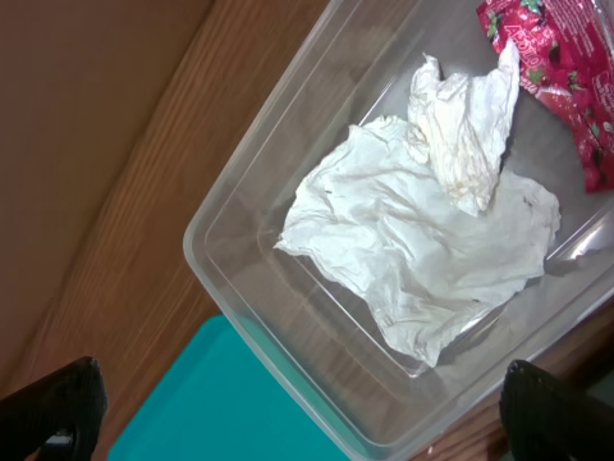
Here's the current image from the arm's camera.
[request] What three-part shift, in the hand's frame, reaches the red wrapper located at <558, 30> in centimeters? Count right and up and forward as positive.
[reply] [14.9, 7.7, 19.6]
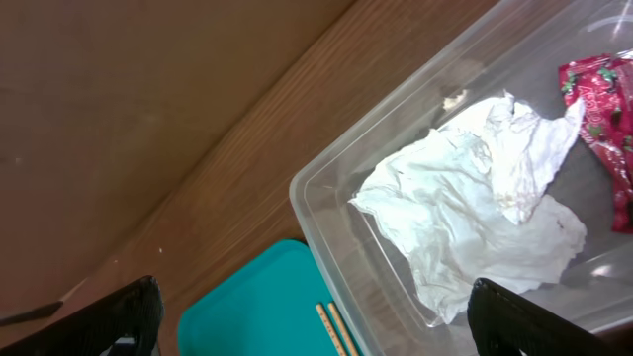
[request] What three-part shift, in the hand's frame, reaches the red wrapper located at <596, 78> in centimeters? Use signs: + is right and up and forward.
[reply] [21.2, 3.9, 17.9]
